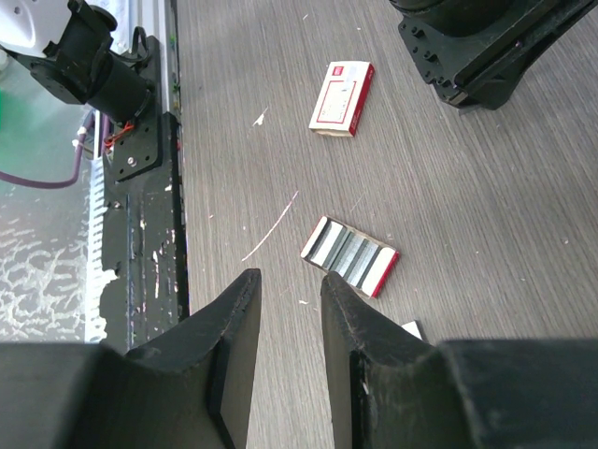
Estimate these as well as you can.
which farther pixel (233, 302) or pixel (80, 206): Pixel (80, 206)
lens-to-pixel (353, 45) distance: 0.382 m
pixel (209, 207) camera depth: 0.402 m
